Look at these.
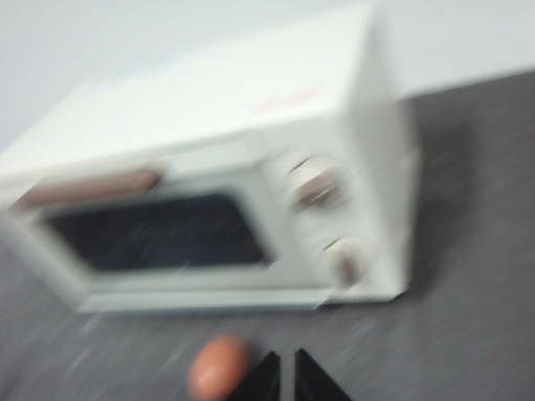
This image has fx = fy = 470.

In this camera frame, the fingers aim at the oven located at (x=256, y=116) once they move up.
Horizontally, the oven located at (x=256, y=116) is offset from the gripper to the left.
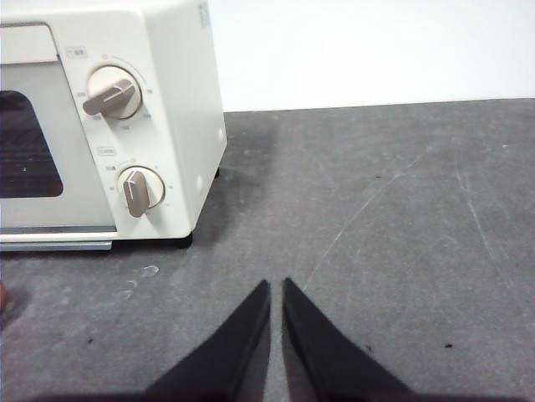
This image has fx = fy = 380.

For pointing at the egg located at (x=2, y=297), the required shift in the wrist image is down.
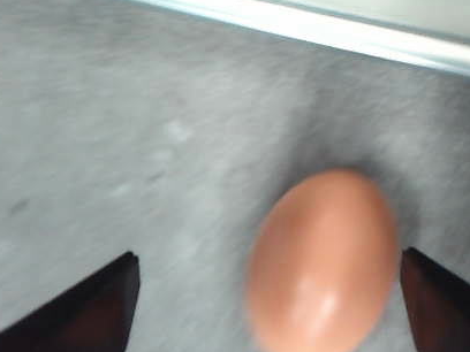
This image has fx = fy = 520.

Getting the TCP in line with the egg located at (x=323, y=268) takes 14 mm to the right and 14 mm down.
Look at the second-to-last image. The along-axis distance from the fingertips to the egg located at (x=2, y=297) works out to 139 mm.
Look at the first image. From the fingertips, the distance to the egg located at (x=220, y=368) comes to 280 mm.
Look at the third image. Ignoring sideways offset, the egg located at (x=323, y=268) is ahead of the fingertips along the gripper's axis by 19 mm.
